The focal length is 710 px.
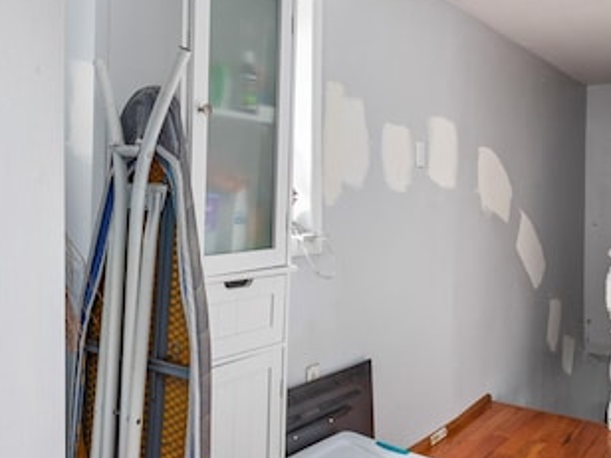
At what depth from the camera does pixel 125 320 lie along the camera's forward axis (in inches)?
61.1

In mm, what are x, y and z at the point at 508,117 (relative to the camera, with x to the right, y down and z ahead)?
(1283, -704, 4477)

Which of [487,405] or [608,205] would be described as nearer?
[487,405]

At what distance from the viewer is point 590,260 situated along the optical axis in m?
6.16

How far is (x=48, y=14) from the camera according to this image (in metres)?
0.77

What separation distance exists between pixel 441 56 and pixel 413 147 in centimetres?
58

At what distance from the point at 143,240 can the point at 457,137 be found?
2586mm

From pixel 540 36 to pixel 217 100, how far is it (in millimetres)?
3257

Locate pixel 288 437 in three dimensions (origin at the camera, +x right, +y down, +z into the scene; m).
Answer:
(-0.06, 0.71, 2.46)

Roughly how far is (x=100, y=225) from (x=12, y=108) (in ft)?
2.90

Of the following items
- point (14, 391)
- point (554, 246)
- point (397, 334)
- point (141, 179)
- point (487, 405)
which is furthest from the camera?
point (554, 246)

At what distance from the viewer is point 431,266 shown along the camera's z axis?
360 cm

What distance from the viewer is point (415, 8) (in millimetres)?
3361

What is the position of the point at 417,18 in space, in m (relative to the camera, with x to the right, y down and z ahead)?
(0.54, -1.01, 3.38)

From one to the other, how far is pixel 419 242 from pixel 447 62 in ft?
3.20

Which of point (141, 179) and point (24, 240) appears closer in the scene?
point (24, 240)

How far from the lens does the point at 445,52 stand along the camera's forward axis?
3658 mm

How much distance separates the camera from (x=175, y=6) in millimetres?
1583

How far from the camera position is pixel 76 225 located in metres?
1.76

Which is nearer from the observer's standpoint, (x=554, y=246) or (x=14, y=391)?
(x=14, y=391)

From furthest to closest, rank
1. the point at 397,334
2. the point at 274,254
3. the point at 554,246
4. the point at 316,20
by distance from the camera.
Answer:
1. the point at 554,246
2. the point at 397,334
3. the point at 316,20
4. the point at 274,254

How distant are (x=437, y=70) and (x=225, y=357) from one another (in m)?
2.34

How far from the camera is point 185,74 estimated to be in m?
1.57
